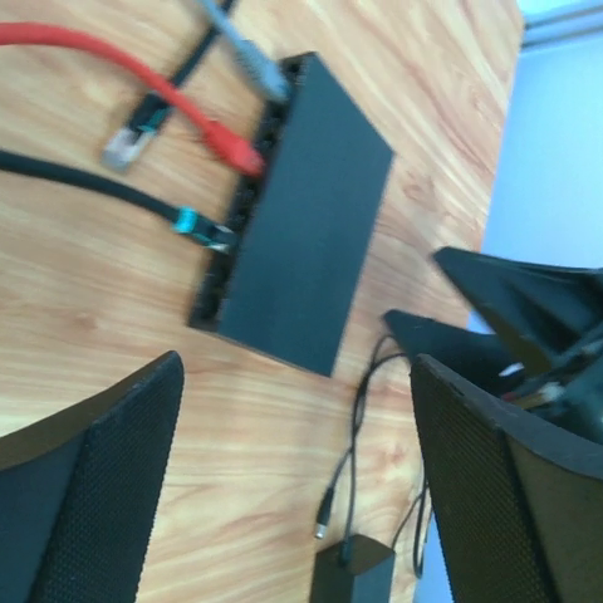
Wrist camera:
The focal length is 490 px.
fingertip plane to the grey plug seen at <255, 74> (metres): 0.164
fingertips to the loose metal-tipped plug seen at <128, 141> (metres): 0.123
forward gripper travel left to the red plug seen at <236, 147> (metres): 0.131
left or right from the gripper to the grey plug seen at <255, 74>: left
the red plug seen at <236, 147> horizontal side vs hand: left
